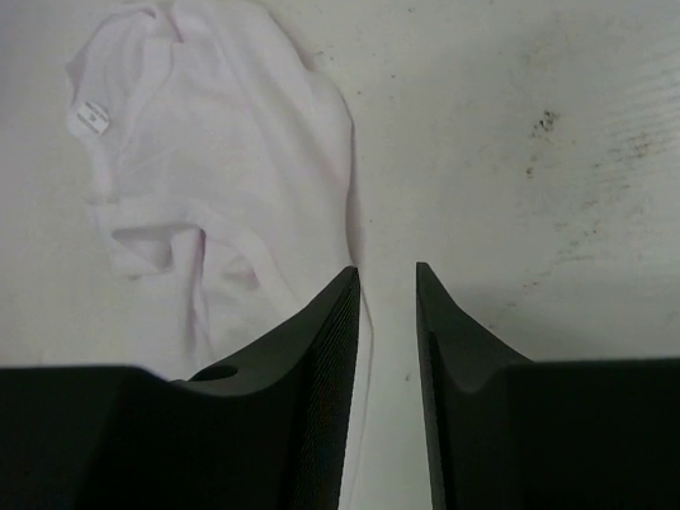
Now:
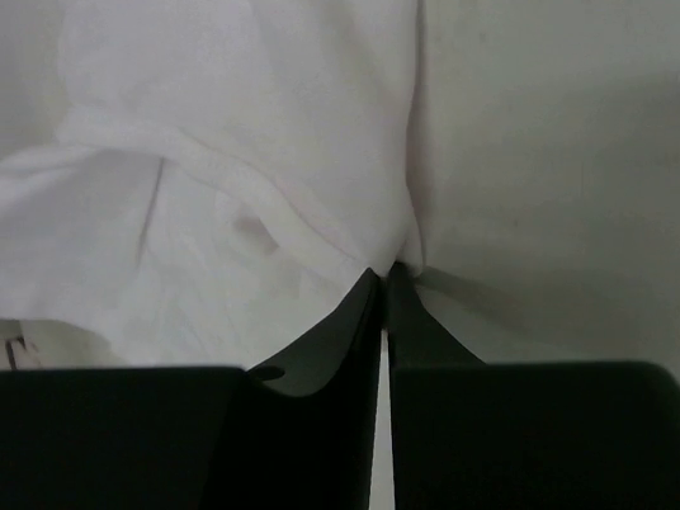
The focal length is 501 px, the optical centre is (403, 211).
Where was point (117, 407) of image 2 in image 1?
on the gripper
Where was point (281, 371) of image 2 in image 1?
on the gripper
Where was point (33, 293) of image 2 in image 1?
hidden
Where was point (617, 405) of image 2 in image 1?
on the gripper
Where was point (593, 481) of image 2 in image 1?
on the gripper
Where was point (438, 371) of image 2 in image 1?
on the gripper
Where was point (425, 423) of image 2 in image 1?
on the gripper
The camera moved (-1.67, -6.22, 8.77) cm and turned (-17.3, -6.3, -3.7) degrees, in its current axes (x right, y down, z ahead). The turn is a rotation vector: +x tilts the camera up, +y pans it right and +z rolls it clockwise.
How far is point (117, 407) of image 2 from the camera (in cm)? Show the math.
In image 1: it moves with the camera, so can't triangulate
Depth ≈ 3.2 cm
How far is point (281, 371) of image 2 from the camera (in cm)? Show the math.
In image 1: it moves with the camera, so can't triangulate
Depth ≈ 7.5 cm
